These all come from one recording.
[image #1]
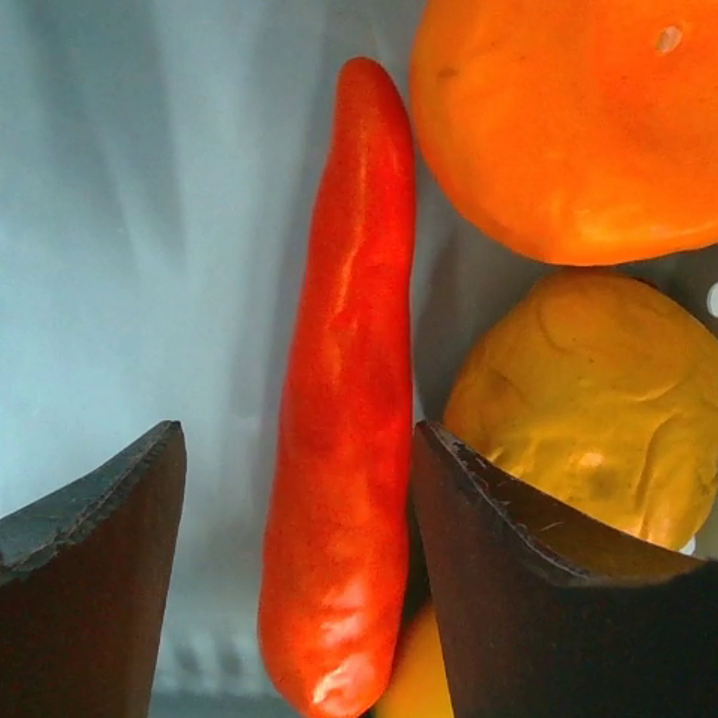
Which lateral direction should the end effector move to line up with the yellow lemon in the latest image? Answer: Right
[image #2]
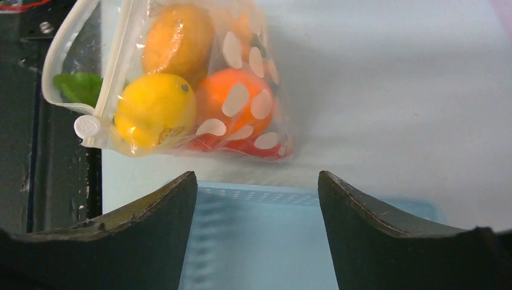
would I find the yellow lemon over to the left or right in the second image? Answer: Left
